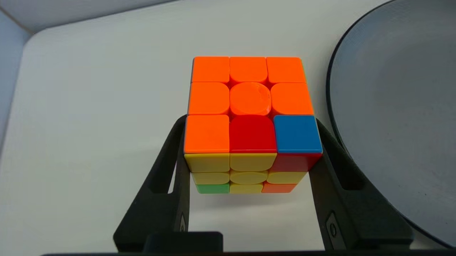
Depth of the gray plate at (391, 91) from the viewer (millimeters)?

201 mm

